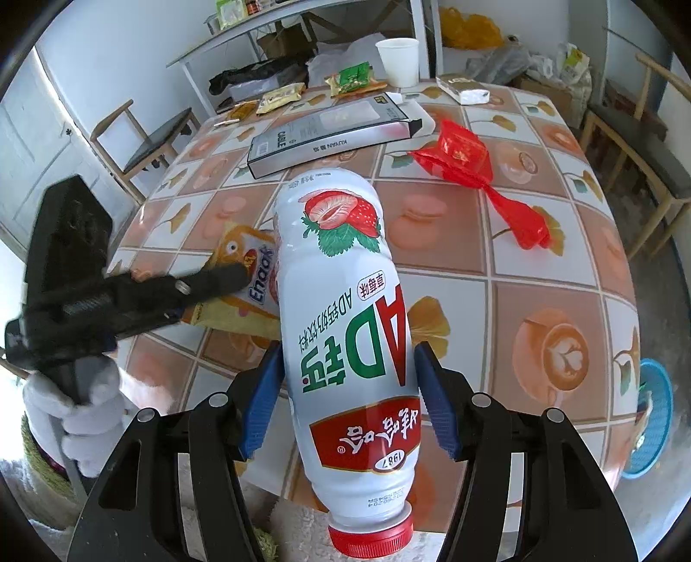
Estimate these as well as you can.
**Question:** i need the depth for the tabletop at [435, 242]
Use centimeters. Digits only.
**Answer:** 18.4

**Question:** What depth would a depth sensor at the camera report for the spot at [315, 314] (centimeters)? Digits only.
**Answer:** 10.4

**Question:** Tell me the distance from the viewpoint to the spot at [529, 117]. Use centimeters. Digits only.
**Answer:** 26.2

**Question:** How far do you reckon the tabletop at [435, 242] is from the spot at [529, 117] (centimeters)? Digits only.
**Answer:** 29.8

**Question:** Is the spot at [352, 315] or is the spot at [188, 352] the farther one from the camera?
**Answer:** spot at [188, 352]

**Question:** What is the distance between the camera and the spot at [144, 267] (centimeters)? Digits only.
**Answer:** 25.1

